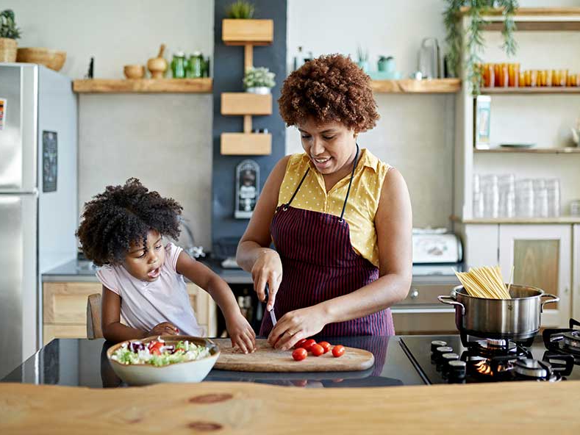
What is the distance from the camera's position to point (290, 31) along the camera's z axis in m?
4.67

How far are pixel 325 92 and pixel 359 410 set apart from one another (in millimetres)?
1061

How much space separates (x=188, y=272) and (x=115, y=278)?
0.23 m

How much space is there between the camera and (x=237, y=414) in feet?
4.29

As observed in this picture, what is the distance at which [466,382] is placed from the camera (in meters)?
1.70

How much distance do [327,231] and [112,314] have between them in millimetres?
714

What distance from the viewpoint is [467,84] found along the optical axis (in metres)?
4.35

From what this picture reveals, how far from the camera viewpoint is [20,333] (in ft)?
13.1

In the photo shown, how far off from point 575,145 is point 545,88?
1.62ft

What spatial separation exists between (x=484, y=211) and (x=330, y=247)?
2.47 m

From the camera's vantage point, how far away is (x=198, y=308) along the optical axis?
402cm

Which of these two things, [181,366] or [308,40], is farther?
[308,40]

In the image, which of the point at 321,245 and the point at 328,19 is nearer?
the point at 321,245

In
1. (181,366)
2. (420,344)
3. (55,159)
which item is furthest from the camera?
(55,159)

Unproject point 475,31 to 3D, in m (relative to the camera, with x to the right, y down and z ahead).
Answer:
(1.07, -1.07, 4.25)

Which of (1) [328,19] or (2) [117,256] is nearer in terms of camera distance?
(2) [117,256]

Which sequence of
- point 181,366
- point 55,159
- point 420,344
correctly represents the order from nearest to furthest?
point 181,366
point 420,344
point 55,159

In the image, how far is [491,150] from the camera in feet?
14.5

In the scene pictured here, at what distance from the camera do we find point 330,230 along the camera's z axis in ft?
7.39

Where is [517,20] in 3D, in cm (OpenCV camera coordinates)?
(132, -114, 432)

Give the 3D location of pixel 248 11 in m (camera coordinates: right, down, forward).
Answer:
(-0.25, -1.22, 4.36)

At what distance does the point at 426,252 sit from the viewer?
173 inches

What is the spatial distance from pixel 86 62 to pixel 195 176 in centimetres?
99
